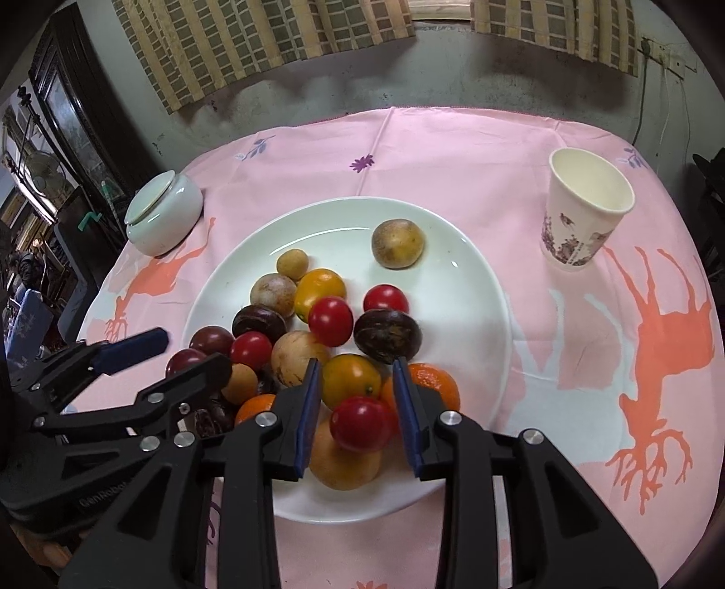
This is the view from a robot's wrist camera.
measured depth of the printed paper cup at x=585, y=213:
131mm.
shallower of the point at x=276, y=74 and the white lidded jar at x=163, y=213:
The white lidded jar at x=163, y=213.
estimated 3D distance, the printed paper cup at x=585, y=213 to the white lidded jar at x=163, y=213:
454mm.
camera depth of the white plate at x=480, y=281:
181mm.
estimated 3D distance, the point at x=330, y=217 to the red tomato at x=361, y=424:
189mm.
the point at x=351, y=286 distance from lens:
230mm.
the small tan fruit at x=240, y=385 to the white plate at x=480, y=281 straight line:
172mm.
